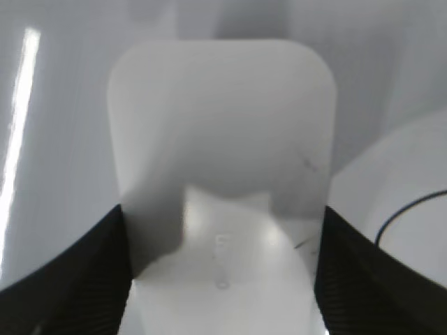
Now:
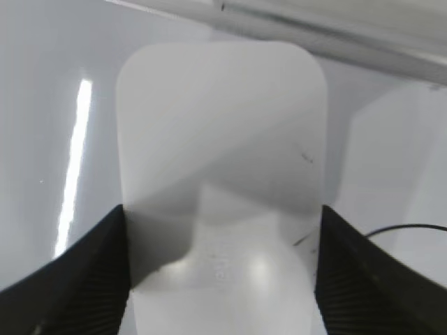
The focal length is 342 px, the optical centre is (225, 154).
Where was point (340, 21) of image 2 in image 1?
out of view
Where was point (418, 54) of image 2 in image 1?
out of view
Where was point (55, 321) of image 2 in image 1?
on the gripper
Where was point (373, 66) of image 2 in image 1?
out of view
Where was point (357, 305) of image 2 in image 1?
on the gripper
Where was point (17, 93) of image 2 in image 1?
out of view
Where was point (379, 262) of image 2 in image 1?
on the gripper
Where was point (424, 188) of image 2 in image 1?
out of view
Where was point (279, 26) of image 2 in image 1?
out of view
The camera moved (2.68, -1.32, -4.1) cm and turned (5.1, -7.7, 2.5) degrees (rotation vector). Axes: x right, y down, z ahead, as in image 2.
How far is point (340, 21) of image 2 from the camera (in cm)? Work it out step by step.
Match in image 1: out of view, so can't triangulate
Depth ≈ 15.4 cm
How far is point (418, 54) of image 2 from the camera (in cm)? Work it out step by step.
Match in image 1: out of view, so can't triangulate
Depth ≈ 15.0 cm
